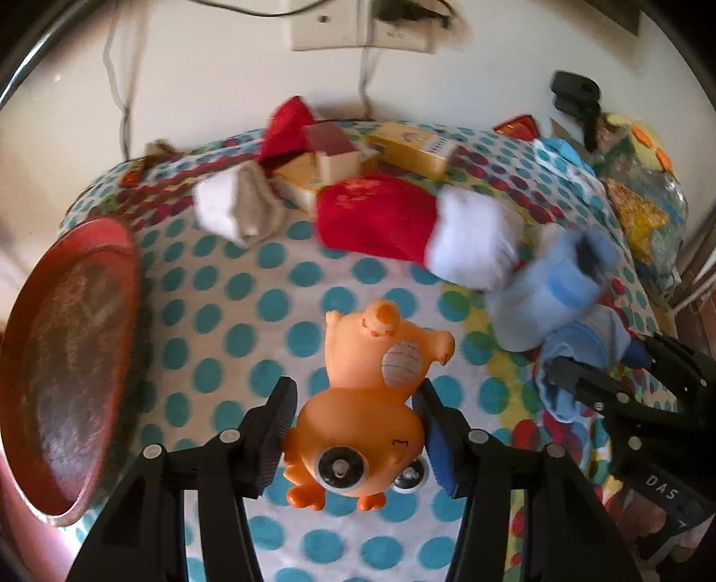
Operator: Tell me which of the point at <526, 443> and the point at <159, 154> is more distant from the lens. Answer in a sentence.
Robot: The point at <159, 154> is deeper.
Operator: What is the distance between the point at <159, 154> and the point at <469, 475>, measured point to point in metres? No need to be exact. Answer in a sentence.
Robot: It comes to 0.49 m.
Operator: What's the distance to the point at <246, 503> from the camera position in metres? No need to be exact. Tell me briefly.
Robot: About 0.12 m from the camera.
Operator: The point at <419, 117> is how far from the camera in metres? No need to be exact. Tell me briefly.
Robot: Looks like 0.32 m.
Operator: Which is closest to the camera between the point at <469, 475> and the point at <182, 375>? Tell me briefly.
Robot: the point at <469, 475>
